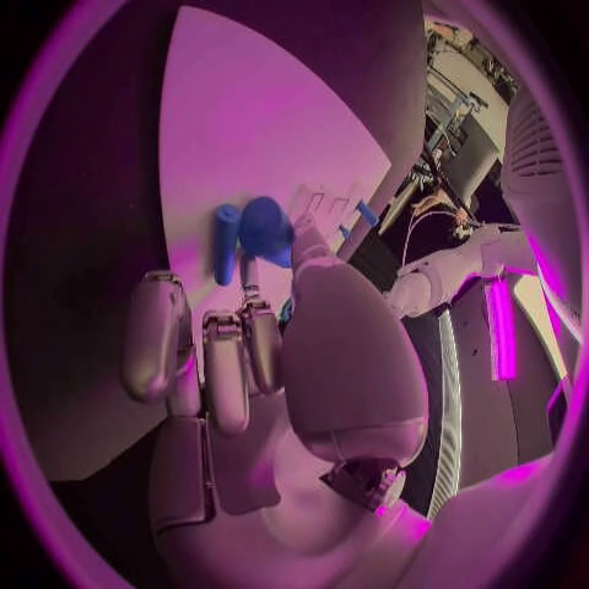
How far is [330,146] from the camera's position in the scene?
11.2 centimetres

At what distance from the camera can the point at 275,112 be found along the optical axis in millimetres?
66

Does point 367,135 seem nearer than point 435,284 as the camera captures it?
Yes

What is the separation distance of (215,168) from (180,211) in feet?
0.08

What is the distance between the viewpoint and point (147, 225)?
0.06 metres

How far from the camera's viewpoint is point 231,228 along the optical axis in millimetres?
85

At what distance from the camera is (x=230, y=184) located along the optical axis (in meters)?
0.08

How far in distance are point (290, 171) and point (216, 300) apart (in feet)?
0.36

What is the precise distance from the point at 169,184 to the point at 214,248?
0.05 metres

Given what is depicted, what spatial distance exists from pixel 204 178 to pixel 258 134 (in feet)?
0.11

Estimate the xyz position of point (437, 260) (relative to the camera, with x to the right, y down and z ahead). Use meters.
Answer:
(0.393, -0.070, 0.332)

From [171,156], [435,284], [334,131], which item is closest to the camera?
[171,156]

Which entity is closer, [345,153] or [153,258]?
[153,258]

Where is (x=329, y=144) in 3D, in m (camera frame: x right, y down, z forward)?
(0.032, -0.096, 0.109)

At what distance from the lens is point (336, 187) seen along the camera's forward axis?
0.17 m

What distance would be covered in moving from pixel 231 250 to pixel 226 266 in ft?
0.04

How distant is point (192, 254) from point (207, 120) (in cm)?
6.4

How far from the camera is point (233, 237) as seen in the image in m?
0.09

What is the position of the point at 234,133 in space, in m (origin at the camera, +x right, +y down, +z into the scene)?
(-0.026, -0.061, 0.062)

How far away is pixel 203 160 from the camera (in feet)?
0.20

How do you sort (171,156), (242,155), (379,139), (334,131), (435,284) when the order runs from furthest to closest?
(435,284) → (379,139) → (334,131) → (242,155) → (171,156)

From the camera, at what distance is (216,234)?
3.47 inches
